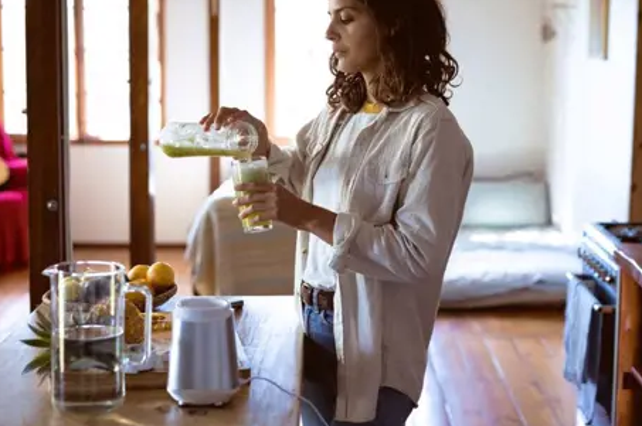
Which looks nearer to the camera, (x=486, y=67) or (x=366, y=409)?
(x=366, y=409)

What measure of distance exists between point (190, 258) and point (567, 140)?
2701 millimetres

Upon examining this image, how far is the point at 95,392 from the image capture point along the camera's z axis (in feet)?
5.97

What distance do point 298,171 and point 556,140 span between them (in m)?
5.56

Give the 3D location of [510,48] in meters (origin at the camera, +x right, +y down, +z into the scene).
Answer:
(1.36, -1.18, 8.15)

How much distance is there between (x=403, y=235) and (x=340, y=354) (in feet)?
0.85

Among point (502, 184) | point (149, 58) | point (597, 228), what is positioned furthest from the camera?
point (502, 184)

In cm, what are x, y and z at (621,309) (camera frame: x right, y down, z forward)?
(85, 27, 320)

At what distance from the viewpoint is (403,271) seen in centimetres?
200

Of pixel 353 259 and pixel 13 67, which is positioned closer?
pixel 353 259

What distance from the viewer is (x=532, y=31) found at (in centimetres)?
812

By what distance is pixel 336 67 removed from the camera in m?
2.31

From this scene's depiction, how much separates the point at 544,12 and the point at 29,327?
637 cm

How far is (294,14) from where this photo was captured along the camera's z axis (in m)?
8.20

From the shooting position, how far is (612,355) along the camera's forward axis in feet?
11.5

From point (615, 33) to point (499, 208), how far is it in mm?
2143

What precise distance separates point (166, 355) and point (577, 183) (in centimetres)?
513

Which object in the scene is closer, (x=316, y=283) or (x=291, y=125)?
(x=316, y=283)

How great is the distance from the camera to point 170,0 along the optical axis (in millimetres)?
8071

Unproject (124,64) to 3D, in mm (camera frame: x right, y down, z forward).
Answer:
(-1404, -1062, 8196)

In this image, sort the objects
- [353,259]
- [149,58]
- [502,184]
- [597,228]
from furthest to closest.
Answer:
1. [502,184]
2. [149,58]
3. [597,228]
4. [353,259]

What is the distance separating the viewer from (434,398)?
4.64m

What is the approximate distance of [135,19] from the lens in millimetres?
4834
